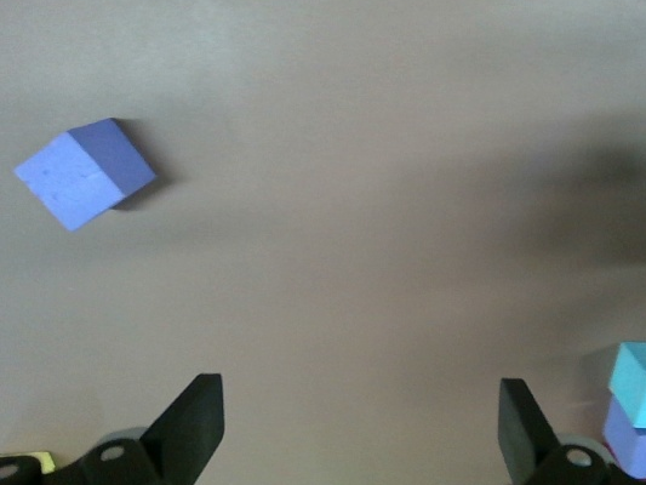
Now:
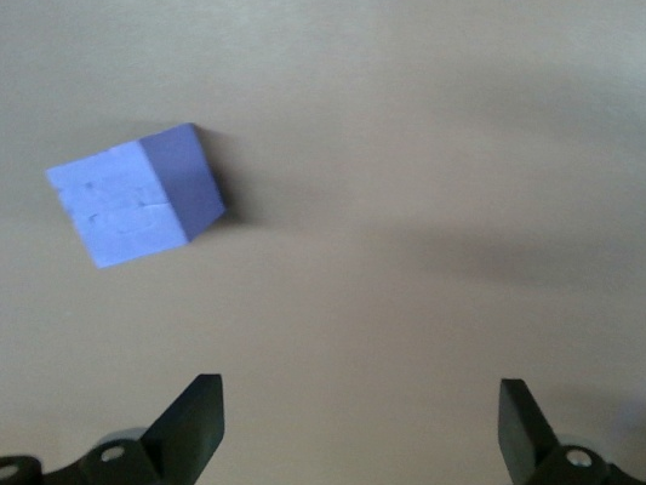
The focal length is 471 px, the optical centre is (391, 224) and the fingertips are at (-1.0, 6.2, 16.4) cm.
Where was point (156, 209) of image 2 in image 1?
[95, 177]
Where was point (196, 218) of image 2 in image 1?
[129, 180]
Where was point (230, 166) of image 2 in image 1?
[150, 143]
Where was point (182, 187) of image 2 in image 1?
[112, 159]
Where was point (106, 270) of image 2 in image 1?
[76, 235]
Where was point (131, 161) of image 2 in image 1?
[67, 147]
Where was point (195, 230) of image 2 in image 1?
[129, 188]
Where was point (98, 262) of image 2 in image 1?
[68, 227]
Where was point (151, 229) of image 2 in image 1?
[95, 192]
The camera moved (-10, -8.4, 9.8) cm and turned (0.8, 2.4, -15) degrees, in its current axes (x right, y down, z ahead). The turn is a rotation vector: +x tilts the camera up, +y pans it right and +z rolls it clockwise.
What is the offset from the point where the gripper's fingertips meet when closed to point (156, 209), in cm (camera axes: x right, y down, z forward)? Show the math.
Match in image 1: (95, 177)
Lens distortion: small
Without the rotation = (95, 177) rotated by (-0.8, -2.4, 15) degrees = (90, 103)
Disparity in y = 103 - 209 = -106 px
Pixels from centre = 103 - 224 = -121 px
Depth = (focal length * move down - pixels from centre * move ahead) / disparity = (471 * (-8.4) - (-121) * 9.8) / (-106) = (-3956.4 - (-1185.8)) / (-106) = -2770.6 / (-106) = 26.1 cm
Right of the camera = (x - centre x) * depth / focal length = (156 - 391) * 26.1 / 471 = -13.0 cm
Down from the camera = (y - centre y) * depth / focal length = (209 - 224) * 26.1 / 471 = -0.8 cm
From the fingertips = (right, down, depth) - fingertips = (-13.0, -0.8, 26.1) - (-1.0, 6.2, 16.4) = (-12.0, -7.0, 9.7) cm
Is that point where the fingertips would close? no
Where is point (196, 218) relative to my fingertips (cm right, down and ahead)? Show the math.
Match in image 1: (129, 180)
Lens distortion: small
Without the rotation = (129, 180) rotated by (-0.8, -2.4, 15) degrees = (124, 115)
Disparity in y = 115 - 218 = -103 px
Pixels from centre = 115 - 224 = -109 px
Depth = (focal length * move down - pixels from centre * move ahead) / disparity = (471 * (-8.4) - (-109) * 9.8) / (-103) = (-3956.4 - (-1068.2)) / (-103) = -2888.2 / (-103) = 28.0 cm
Right of the camera = (x - centre x) * depth / focal length = (196 - 391) * 28.0 / 471 = -11.6 cm
Down from the camera = (y - centre y) * depth / focal length = (218 - 224) * 28.0 / 471 = -0.4 cm
From the fingertips = (right, down, depth) - fingertips = (-11.6, -0.4, 28.0) - (-1.0, 6.2, 16.4) = (-10.6, -6.6, 11.6) cm
Is that point where the fingertips would close? no
